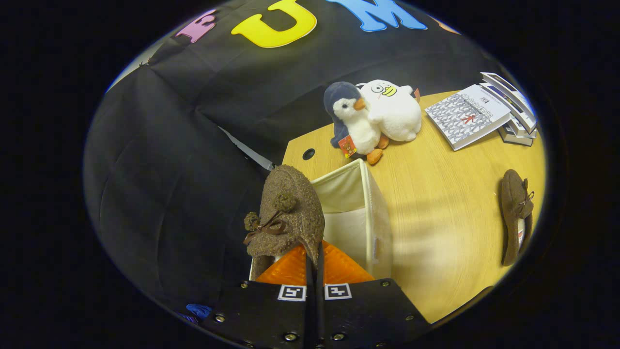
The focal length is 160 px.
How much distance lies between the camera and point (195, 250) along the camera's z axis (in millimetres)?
525

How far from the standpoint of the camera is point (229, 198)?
745 millimetres

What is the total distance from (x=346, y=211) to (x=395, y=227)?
116 mm

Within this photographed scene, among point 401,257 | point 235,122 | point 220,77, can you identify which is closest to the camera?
point 401,257

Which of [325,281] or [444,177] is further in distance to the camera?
[444,177]

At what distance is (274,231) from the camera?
0.444 feet

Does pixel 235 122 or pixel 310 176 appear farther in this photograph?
pixel 235 122

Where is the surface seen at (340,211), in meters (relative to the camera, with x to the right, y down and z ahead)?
(0.058, 0.078, 0.346)

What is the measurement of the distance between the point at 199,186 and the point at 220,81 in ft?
1.983

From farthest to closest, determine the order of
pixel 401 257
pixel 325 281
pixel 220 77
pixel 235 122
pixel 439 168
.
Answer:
pixel 235 122, pixel 220 77, pixel 439 168, pixel 401 257, pixel 325 281

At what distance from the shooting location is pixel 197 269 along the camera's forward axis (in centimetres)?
48.6

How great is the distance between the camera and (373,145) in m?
0.378

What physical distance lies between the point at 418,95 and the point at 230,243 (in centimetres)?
106.6

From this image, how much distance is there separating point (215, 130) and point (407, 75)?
1.007m

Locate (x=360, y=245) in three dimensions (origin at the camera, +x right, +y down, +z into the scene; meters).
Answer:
(0.092, 0.149, 0.288)

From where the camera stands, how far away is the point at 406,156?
36.1cm

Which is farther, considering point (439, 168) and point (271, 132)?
point (271, 132)

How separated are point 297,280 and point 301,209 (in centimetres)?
7.6

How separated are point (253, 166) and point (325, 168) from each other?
0.584 meters

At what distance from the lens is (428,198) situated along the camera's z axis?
275mm

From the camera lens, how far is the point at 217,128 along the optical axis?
747 millimetres

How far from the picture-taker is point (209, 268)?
0.543 m

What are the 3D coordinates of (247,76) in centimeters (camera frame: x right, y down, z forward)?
(-30.7, -54.2, 52.4)
